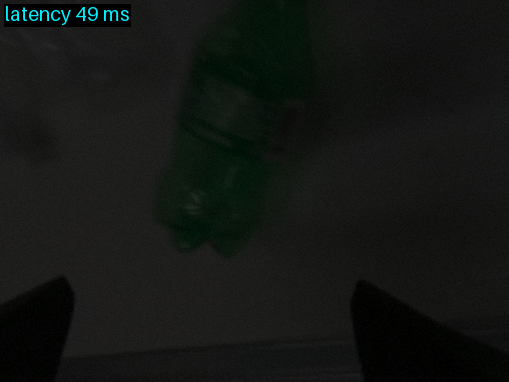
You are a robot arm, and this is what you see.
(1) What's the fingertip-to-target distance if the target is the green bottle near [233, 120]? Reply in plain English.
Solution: Measured at the fingertips, my distance to the green bottle near [233, 120] is 9.4 cm.
